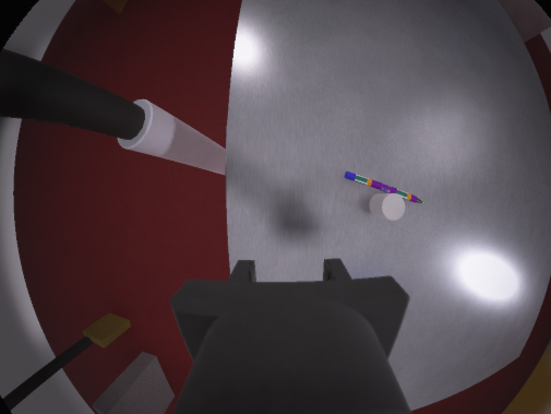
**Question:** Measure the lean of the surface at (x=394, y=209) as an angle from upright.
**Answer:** 90°

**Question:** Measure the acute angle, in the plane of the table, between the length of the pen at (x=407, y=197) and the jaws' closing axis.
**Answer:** 16°

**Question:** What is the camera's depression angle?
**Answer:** 83°

